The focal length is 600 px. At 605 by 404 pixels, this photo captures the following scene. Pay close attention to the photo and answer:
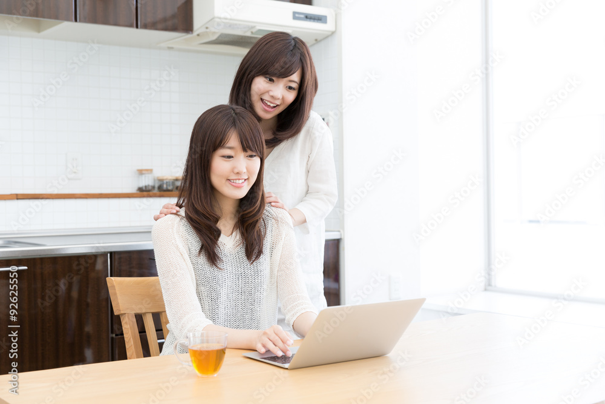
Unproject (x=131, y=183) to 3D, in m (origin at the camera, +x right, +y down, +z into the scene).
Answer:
(-0.88, -0.10, 3.08)

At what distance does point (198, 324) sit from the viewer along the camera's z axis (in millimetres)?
1204

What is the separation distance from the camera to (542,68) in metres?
3.38

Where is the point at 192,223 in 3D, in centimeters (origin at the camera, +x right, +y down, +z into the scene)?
(-25, 5, 134)

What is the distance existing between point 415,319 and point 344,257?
28.1 inches

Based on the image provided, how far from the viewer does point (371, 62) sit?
2.98 m

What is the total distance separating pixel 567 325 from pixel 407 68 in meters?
2.00

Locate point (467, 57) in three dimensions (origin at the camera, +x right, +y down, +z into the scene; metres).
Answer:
(0.99, -0.86, 3.58)

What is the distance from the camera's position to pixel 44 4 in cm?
251

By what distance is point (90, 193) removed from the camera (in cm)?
292

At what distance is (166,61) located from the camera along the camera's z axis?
3186 mm

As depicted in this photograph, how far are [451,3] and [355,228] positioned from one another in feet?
5.04

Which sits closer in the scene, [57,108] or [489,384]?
[489,384]

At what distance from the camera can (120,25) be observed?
8.79ft

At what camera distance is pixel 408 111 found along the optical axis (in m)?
3.12

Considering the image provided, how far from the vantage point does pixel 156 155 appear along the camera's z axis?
10.3ft

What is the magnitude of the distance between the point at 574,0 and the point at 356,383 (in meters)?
3.02

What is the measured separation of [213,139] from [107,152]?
1.84 metres

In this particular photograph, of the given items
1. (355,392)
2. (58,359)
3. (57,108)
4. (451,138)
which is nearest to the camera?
(355,392)

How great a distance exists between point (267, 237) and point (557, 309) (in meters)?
2.28

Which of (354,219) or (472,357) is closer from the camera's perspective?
(472,357)

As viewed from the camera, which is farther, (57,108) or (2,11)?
(57,108)

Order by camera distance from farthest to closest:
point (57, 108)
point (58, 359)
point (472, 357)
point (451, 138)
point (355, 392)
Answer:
1. point (451, 138)
2. point (57, 108)
3. point (58, 359)
4. point (472, 357)
5. point (355, 392)
